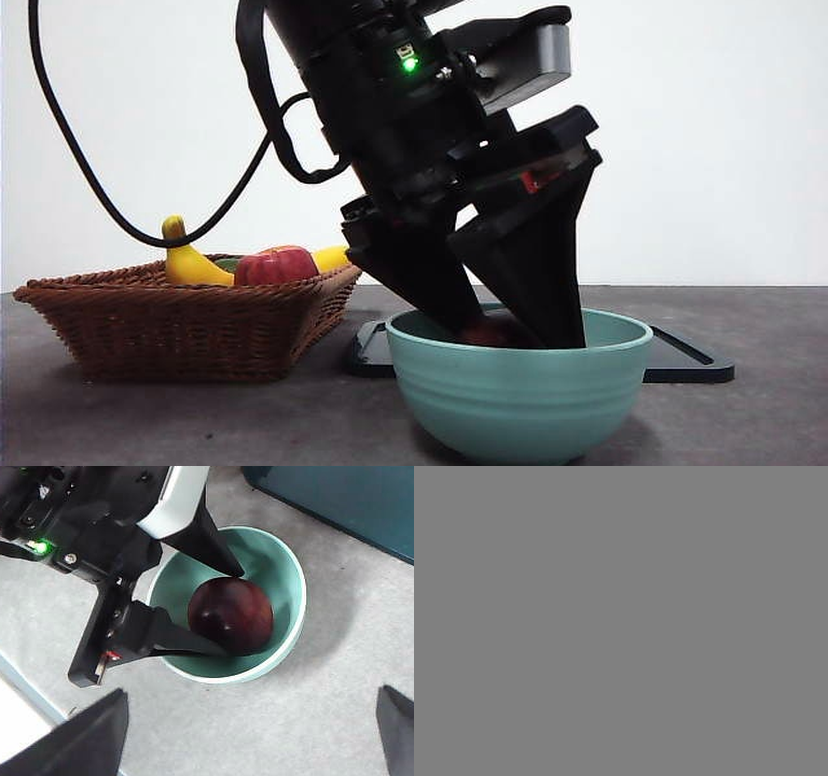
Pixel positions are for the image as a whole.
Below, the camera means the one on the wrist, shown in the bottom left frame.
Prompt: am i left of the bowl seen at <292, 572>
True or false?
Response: True.

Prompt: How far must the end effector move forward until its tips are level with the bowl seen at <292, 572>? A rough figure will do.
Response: 23 centimetres.

